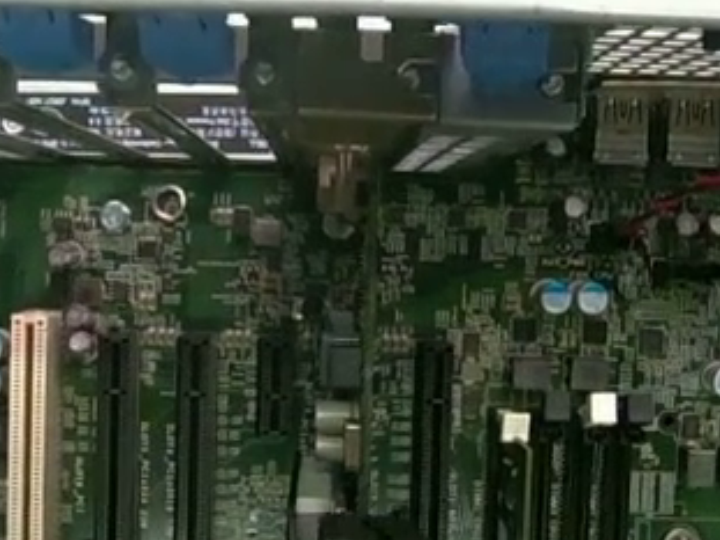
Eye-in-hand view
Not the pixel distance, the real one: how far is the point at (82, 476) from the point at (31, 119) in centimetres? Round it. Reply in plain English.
They're about 12 cm apart.
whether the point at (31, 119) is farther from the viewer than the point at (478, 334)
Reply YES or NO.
NO.
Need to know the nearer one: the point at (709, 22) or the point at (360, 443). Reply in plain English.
Should be the point at (709, 22).
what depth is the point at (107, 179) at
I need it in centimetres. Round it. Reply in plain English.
That's 24 cm.
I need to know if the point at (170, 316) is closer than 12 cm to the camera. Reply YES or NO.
NO.
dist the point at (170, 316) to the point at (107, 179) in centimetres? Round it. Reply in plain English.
The distance is about 4 cm.
